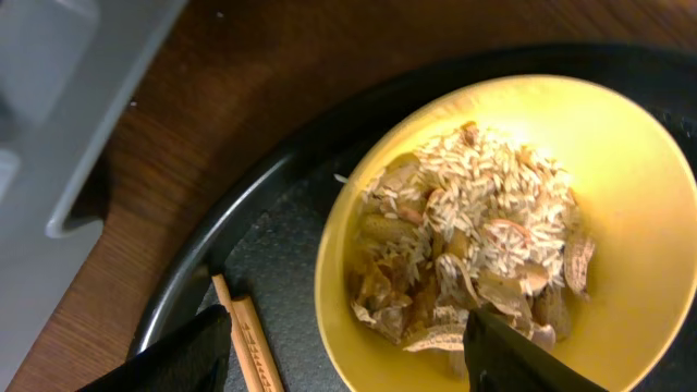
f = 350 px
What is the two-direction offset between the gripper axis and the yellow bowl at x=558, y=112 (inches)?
Slide 2.7 inches to the right and 1.9 inches up.
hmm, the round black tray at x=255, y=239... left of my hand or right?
Should be left.
